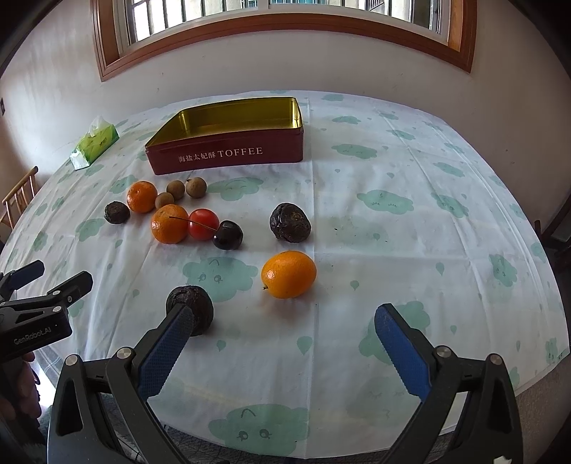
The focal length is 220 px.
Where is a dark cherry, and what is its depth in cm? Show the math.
Location: (228, 237)
Edge pixels: (222, 249), (235, 223)
Apparent size = √((235 - 222)² + (249 - 223)²) = 29 px
True size ≈ 2.6 cm
Depth = focal length · true size / apparent size = 220 · 2.6 / 29 = 19.7 cm
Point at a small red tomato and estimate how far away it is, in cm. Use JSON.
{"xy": [203, 216], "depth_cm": 19.4}
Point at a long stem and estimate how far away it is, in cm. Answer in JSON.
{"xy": [169, 216], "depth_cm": 18.7}
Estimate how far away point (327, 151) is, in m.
0.309
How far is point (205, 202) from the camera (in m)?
0.243
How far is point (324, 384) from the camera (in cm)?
12.6
